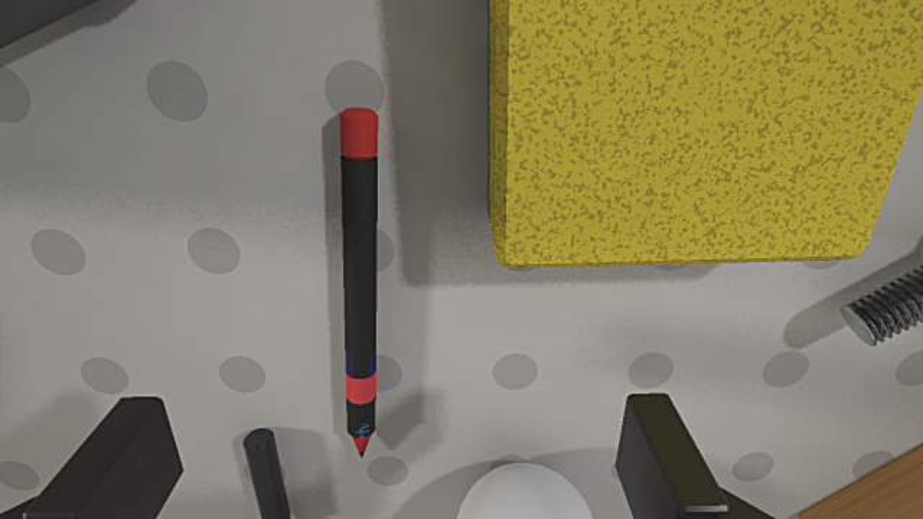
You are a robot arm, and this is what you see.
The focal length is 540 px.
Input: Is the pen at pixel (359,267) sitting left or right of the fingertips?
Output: Left.
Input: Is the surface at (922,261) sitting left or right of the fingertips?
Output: Right.
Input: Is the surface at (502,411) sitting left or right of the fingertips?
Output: Right.
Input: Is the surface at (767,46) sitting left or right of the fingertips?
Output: Right.
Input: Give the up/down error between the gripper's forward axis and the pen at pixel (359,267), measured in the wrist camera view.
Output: Up 1.4cm.
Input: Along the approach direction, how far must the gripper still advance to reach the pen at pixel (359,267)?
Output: Approximately 3.9cm.
